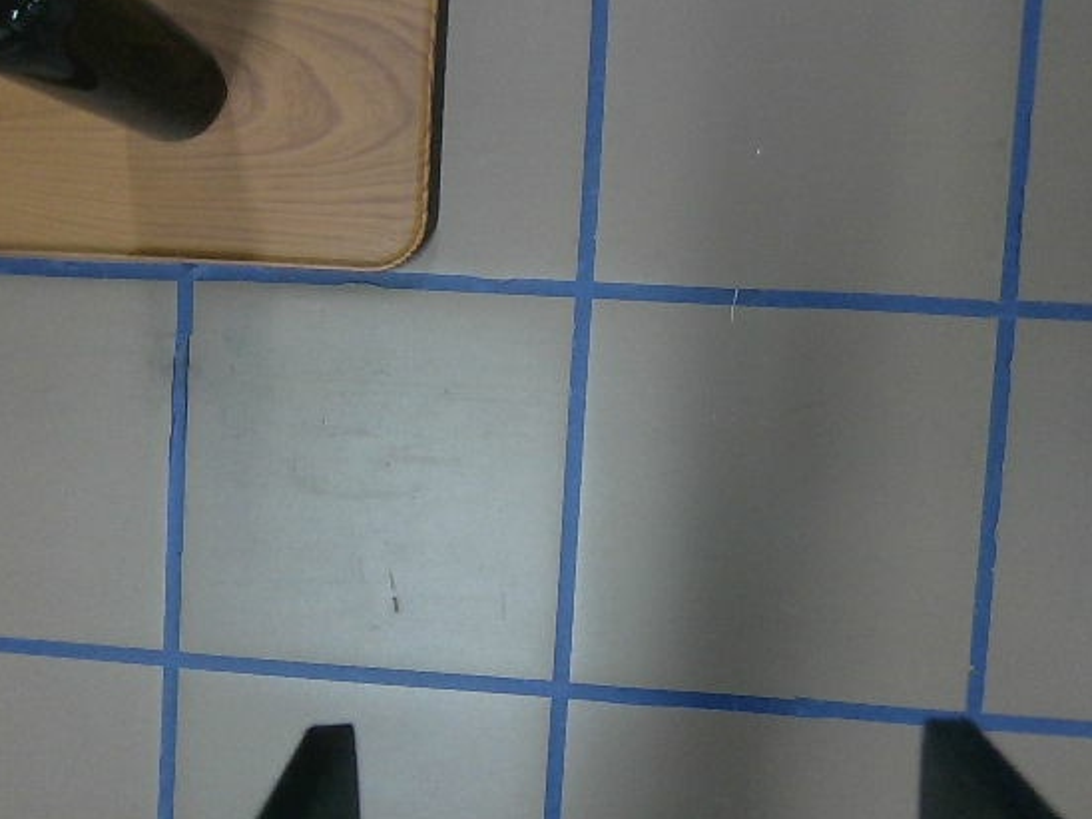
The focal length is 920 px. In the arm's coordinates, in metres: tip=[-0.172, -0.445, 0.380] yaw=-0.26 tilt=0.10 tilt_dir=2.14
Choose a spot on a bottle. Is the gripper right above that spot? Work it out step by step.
Bottle: pixel (18, 0)
Going straight down, the gripper lands at: (633, 485)
Error right in the picture ~ -0.256 m
Error up in the picture ~ 0.226 m
Picture right, in the arm's axes = (cos(yaw), sin(yaw)) = (cos(-0.26), sin(-0.26)) = (0.966, -0.257)
Picture up, in the arm's axes = (-sin(yaw), cos(yaw)) = (0.257, 0.966)
Move = error right * picture right + error up * picture up = -0.256 * (0.966, -0.257) + 0.226 * (0.257, 0.966) = (-0.189, 0.284) m
Target = tip + move = (-0.172, -0.445) + (-0.189, 0.284) = (-0.361, -0.161) m
Distance to move = sqrt((-0.189)**2 + 0.284**2) = 0.341 m
Lined up (within 0.02 m)? 0.341 >= 0.02, so no
